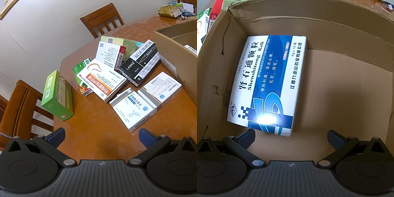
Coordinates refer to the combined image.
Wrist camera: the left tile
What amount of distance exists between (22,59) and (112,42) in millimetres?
1150

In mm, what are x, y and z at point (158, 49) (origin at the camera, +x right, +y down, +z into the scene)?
(135, -114, 215)

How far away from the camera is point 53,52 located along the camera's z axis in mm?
1048

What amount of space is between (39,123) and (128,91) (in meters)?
0.456

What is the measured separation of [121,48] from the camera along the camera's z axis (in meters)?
0.265

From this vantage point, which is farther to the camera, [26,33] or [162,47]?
[26,33]

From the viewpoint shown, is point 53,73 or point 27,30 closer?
point 53,73

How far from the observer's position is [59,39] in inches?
38.29

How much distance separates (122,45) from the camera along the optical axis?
10.79 inches

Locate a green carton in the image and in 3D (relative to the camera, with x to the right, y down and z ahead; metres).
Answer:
(57, 97), at (-0.104, -0.004, 0.280)

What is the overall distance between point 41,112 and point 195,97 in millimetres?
624

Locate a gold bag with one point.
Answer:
(168, 10)

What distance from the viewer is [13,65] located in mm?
1000

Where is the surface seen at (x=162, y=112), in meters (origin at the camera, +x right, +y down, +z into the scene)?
(0.125, 0.026, 0.195)

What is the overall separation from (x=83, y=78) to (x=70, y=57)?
0.373 m

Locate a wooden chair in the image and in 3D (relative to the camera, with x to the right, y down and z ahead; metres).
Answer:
(18, 109), at (-0.369, 0.045, 0.428)

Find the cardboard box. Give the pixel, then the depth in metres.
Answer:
(162, 89), 0.202 metres

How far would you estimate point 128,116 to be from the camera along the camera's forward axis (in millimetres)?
207

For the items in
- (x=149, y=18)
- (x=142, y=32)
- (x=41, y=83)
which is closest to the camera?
(x=142, y=32)

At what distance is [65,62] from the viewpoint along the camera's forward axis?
59.9 cm

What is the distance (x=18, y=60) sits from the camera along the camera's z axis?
3.245ft

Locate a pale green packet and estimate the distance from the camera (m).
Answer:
(118, 42), 0.285 m

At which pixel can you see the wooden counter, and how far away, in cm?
[97,121], 26.2 cm
